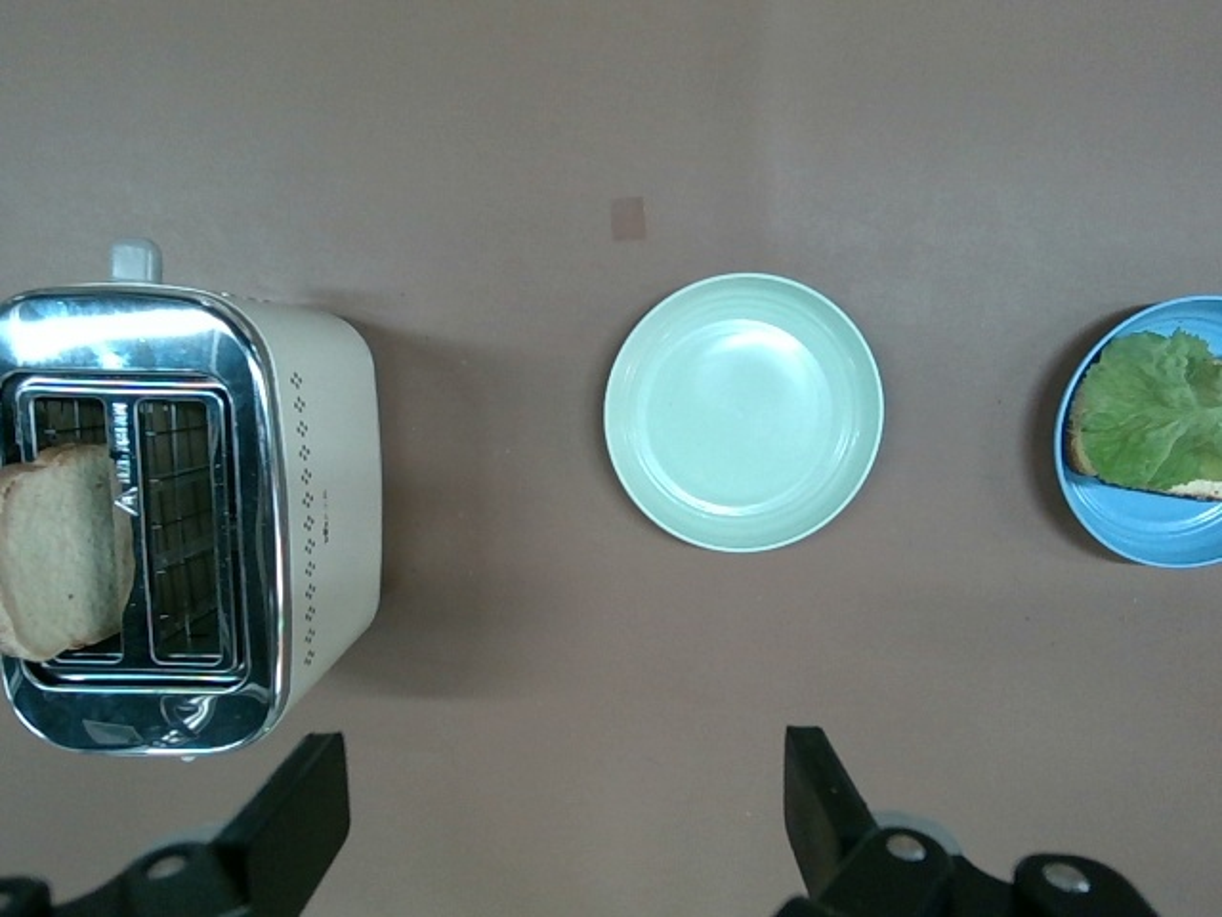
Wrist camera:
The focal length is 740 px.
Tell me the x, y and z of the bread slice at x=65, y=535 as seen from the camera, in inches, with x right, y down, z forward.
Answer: -10.8, 1.4, 14.4
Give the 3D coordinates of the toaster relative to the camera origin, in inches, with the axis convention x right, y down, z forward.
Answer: -7.6, -1.2, 14.5
